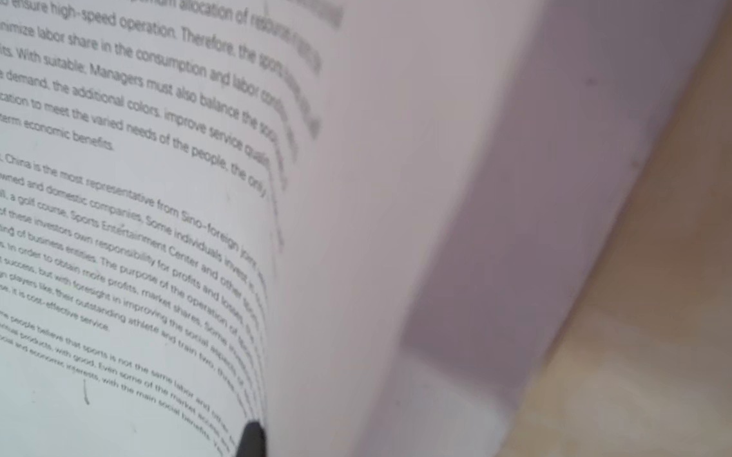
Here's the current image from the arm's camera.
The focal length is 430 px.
point column 611, row 271 depth (from camera):
10.6 cm.
point column 52, row 42 depth (from camera):
9.8 cm.
point column 102, row 447 depth (from camera):
17.3 cm.
point column 214, row 245 depth (from camera):
11.9 cm.
